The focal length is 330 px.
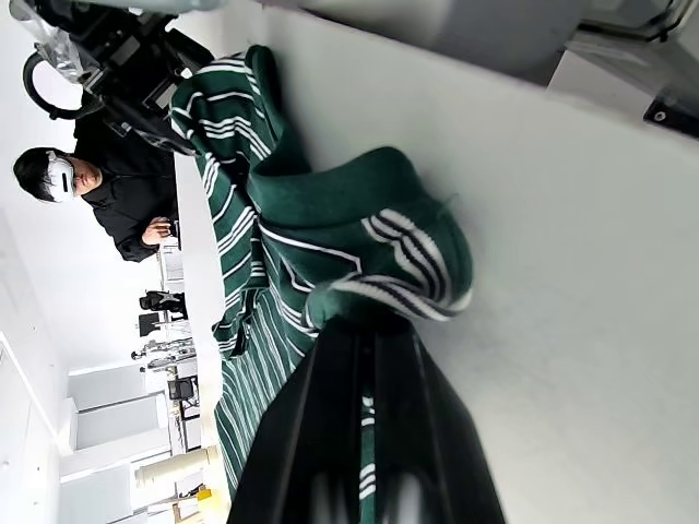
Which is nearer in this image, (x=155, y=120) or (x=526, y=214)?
(x=526, y=214)

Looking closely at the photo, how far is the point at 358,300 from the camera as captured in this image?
0.083m

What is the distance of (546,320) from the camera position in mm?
76

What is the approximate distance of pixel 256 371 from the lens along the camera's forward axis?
0.251 metres

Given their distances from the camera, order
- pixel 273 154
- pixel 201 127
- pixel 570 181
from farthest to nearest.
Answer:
1. pixel 201 127
2. pixel 273 154
3. pixel 570 181

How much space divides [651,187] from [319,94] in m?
0.138

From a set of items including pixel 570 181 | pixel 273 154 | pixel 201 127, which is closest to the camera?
pixel 570 181

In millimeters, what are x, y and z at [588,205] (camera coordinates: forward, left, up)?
(67, -47, 16)

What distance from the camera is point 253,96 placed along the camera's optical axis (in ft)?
0.599

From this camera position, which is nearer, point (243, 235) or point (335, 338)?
point (335, 338)

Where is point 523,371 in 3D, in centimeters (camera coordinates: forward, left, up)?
(8.2, -4.1, -2.2)

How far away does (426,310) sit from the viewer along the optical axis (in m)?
0.083

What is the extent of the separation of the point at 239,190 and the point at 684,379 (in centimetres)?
19.7

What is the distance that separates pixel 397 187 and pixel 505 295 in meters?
0.040

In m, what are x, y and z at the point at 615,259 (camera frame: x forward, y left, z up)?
(0.064, -0.050, 0.005)

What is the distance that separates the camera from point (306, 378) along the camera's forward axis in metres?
0.068

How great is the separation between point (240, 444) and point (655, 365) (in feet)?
1.082

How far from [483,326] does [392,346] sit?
0.101 feet

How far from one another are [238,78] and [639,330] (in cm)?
21.0

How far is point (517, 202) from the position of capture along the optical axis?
0.078m

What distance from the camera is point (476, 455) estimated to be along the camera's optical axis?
0.056m

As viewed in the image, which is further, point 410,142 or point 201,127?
point 201,127

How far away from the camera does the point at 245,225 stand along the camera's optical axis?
18.3 cm
